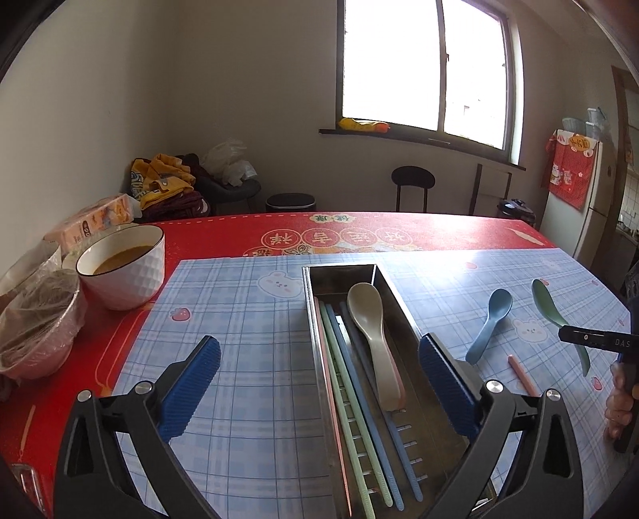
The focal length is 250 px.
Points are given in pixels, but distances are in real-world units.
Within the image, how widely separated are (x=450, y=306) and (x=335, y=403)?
0.201 m

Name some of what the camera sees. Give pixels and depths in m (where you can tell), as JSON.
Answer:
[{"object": "long stainless-steel utensil tray", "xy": [393, 285]}, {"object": "blue plastic soup spoon", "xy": [489, 323], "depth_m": 0.227}, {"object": "pale green chopstick", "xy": [355, 403], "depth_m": 0.176}, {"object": "red tablecloth", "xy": [439, 235], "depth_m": 0.481}, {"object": "beige plastic soup spoon", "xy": [373, 331], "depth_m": 0.224}, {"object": "pink chopstick", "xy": [329, 383]}]

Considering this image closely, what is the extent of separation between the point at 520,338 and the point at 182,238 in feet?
1.954

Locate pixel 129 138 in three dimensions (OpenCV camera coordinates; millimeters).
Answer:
(-702, -476, 625)

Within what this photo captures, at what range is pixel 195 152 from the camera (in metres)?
1.042

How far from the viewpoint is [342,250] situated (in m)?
0.410

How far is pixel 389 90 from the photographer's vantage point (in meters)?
1.112

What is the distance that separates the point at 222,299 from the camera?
291 millimetres

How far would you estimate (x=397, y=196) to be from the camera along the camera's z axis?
1235 millimetres

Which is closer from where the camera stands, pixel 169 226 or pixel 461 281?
pixel 461 281

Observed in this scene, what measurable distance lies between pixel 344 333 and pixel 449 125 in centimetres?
162.3

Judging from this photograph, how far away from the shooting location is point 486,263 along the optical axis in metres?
0.384

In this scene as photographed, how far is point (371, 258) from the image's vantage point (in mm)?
387

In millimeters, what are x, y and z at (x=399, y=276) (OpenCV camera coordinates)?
(120, 15, 345)

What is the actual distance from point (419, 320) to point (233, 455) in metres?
0.237

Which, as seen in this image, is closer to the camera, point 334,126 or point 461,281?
point 461,281

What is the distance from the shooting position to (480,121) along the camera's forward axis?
1.228m

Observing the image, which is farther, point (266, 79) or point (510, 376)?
point (266, 79)
